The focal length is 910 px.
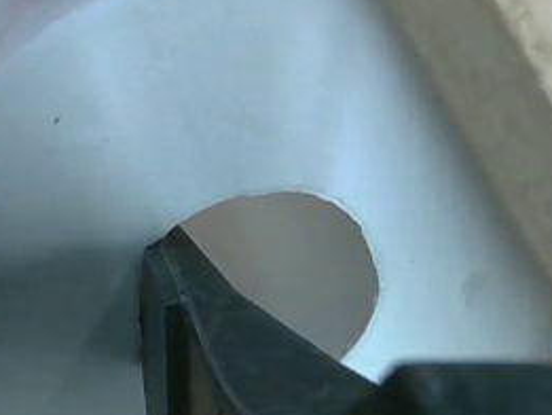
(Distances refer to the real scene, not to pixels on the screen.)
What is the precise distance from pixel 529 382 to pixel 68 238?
0.307 feet

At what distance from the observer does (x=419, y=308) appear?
0.461 ft

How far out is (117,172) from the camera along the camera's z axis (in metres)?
0.12

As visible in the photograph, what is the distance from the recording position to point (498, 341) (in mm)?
148

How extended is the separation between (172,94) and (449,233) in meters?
0.04

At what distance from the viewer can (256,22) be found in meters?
0.11

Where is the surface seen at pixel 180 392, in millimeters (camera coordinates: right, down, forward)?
(-11, 20, 100)

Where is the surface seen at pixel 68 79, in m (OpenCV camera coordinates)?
(-0.026, -0.016, 0.112)

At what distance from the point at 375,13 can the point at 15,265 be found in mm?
59

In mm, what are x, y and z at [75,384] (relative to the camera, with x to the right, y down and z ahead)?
(-30, 27, 136)

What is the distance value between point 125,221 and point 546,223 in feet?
0.17

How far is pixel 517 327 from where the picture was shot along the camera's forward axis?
0.15m

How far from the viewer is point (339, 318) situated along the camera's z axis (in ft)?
0.47

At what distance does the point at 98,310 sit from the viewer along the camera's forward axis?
130 millimetres

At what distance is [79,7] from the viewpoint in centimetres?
10.9

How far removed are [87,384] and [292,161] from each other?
1.82 inches

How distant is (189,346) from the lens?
9.5cm
